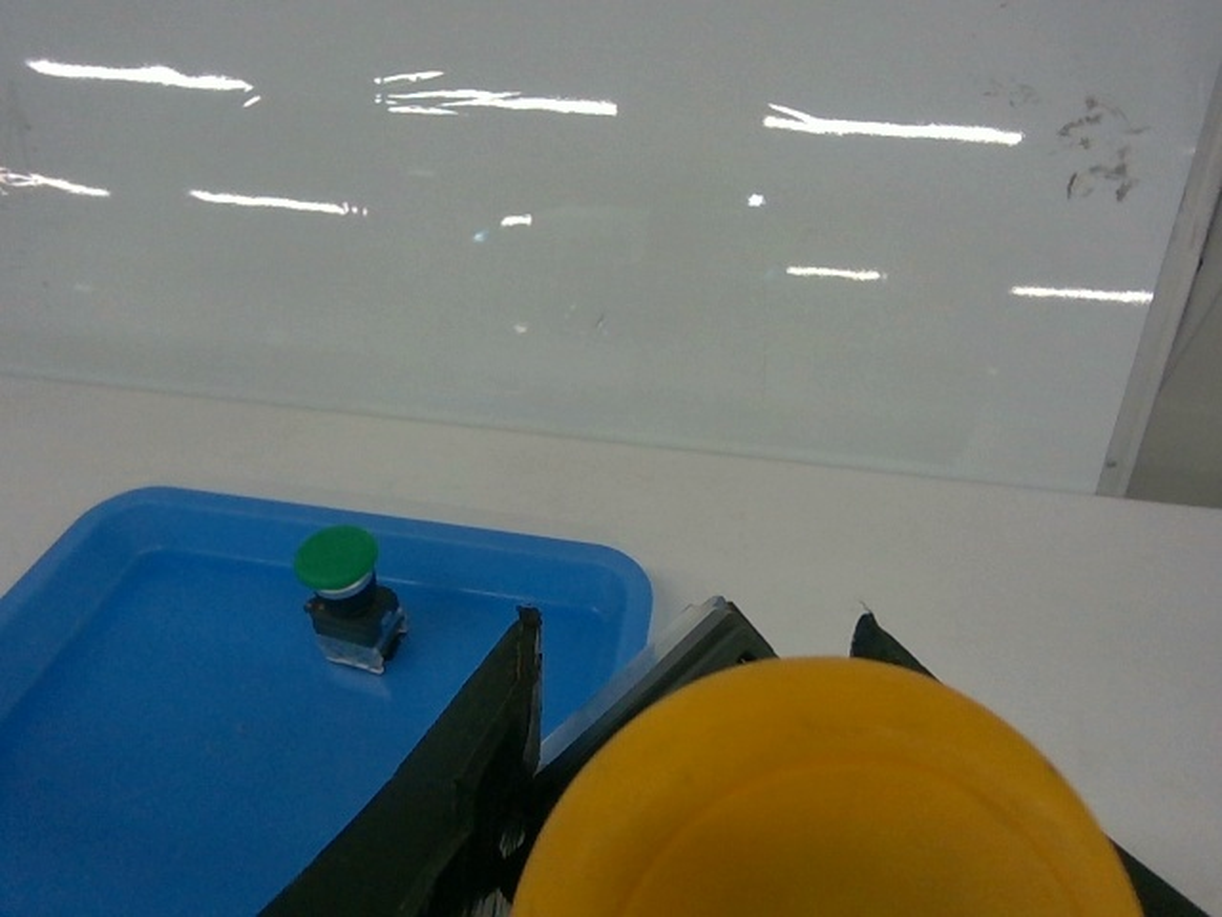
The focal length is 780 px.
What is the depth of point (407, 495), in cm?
50.3
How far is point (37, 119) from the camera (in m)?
0.539
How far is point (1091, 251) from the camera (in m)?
0.489
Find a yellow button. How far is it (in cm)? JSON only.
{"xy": [821, 812], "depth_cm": 6.3}
